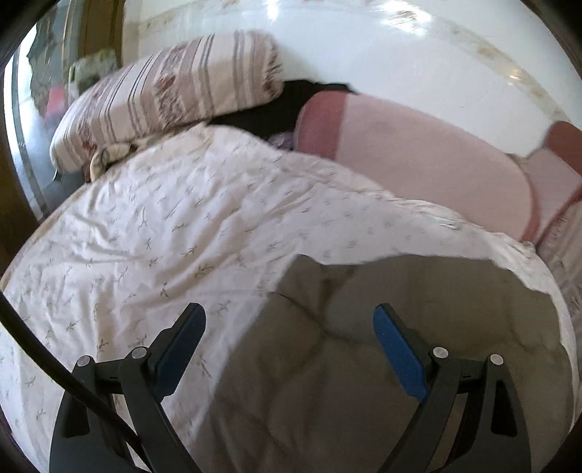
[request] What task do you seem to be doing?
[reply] Probably handling or folding an olive garment
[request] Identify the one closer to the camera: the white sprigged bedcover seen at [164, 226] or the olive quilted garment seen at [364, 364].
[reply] the olive quilted garment
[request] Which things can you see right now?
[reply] I can see a puffy olive garment, a white sprigged bedcover, a striped floral pillow, a pinkish cushion and my black gripper fingers.
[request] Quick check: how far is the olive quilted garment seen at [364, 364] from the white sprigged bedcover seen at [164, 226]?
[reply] 326 mm
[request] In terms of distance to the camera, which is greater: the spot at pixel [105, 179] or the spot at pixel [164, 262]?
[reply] the spot at pixel [105, 179]
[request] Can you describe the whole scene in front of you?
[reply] I'm looking across a bed with a white cover sprinkled with small sprigs, and a puffy olive item, probably a jacket or vest, lies on it close to me. Behind it are a pinkish cushion and a striped, floral one, against a pale background. My black gripper fingers reach in at the bottom of the view.
